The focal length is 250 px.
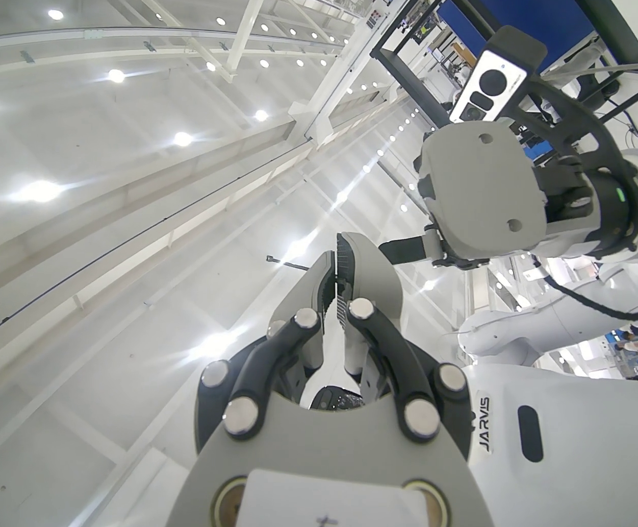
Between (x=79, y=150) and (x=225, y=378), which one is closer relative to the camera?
(x=225, y=378)

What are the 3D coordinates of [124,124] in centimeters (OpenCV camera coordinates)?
(-293.6, -209.4, 348.4)

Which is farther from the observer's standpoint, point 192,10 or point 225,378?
point 192,10

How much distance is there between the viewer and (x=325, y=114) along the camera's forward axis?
5059mm

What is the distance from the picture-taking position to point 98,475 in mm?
3314

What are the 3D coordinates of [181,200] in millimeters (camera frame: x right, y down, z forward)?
(-2363, -1090, 4207)

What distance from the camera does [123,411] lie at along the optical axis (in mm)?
3674

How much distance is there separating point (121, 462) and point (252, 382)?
17.476 ft

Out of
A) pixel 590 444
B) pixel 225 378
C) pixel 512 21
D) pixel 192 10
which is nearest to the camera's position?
pixel 225 378

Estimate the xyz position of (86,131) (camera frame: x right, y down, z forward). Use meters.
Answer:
(-3.262, -1.832, 3.174)

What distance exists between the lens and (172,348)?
13.141 ft

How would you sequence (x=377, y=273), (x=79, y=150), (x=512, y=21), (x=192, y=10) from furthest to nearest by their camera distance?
(x=192, y=10)
(x=79, y=150)
(x=512, y=21)
(x=377, y=273)

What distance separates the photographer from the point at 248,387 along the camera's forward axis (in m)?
0.068

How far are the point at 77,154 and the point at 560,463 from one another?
15.963ft

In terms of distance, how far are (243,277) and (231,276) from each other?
20.2 centimetres

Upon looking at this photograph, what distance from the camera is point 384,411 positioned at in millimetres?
62

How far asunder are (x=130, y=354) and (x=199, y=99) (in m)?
4.511

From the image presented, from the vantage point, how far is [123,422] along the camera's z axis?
143.26 inches

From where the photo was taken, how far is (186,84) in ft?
13.595

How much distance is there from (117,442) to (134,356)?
124.7 centimetres

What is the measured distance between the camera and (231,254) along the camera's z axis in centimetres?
443.4

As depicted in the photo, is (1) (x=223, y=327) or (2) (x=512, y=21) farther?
(1) (x=223, y=327)

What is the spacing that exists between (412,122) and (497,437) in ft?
28.519
